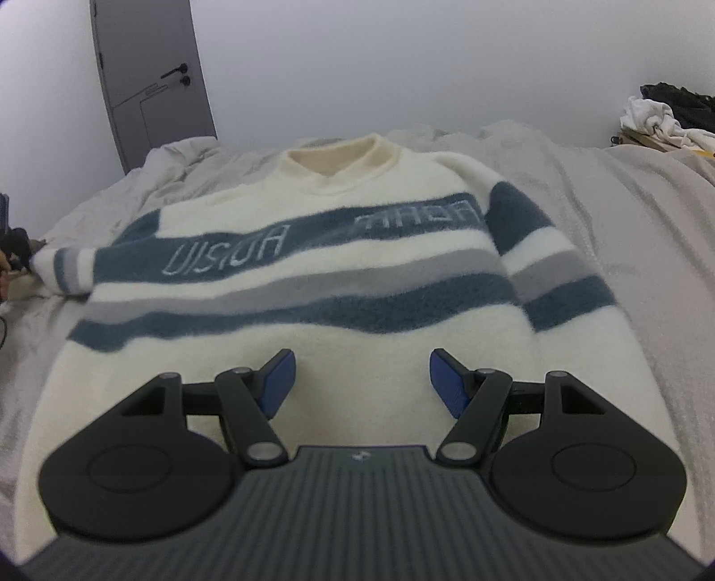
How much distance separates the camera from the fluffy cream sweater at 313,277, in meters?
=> Roughly 0.204 meters.
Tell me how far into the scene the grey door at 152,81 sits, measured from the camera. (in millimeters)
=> Estimated at 1234 millimeters.
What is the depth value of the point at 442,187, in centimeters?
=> It's 29.9 centimeters away.
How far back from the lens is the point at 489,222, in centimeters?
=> It's about 26.1 centimeters away.
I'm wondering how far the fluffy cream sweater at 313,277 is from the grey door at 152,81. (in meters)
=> approx 1.797 meters
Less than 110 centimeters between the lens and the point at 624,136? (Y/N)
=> Y
